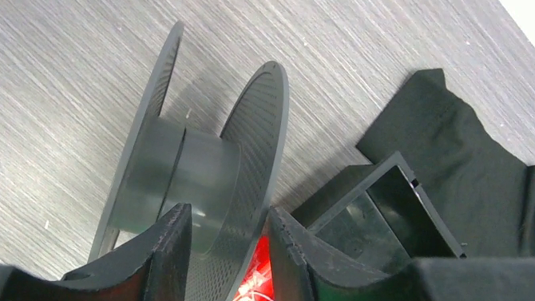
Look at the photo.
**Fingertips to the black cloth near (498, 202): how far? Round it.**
41 centimetres

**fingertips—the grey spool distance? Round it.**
6 centimetres

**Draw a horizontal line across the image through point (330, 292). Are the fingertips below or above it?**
above

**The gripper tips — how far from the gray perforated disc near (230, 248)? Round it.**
3 centimetres

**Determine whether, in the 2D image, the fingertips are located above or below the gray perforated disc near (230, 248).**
above

